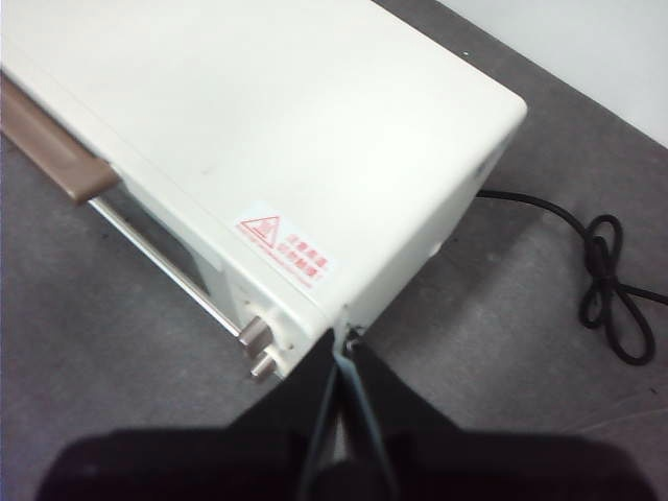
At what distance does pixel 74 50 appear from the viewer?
0.269m

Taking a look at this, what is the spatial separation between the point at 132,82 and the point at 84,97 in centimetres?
2.6

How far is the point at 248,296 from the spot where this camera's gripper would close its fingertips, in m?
0.121

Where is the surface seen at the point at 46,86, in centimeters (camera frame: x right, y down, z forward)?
(-16.1, -8.9, 25.7)

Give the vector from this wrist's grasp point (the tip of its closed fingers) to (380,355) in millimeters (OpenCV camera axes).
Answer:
(34, 68, 282)

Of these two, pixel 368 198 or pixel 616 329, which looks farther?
pixel 616 329

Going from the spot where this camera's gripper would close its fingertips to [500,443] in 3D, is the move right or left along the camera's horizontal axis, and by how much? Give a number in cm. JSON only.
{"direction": "right", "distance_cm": 1.9}

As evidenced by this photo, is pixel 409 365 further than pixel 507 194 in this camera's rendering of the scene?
No

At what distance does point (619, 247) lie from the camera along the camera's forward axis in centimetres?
45.0

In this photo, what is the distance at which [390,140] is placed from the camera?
0.870ft

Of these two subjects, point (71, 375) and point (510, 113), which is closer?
point (510, 113)

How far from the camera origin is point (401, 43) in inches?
11.79

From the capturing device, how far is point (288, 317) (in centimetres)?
21.8

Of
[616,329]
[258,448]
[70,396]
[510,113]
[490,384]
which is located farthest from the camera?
[616,329]

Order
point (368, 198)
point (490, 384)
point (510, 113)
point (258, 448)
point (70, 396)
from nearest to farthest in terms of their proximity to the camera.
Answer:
point (258, 448) → point (368, 198) → point (510, 113) → point (70, 396) → point (490, 384)

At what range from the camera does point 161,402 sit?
0.381m

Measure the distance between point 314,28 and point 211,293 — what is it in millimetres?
188

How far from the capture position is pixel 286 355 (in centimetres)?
27.7

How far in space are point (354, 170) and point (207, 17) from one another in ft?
0.462

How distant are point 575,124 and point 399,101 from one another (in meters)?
0.377

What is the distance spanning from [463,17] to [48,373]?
2.031 ft

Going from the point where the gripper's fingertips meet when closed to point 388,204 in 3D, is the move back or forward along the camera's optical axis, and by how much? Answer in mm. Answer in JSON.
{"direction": "forward", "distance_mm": 113}

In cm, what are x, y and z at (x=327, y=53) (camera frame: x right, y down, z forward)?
(-0.9, -12.0, 29.0)

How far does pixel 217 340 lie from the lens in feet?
1.337

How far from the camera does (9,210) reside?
17.31 inches

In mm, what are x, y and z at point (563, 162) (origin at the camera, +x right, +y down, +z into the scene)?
(249, -98, 533)

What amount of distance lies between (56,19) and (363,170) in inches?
8.04
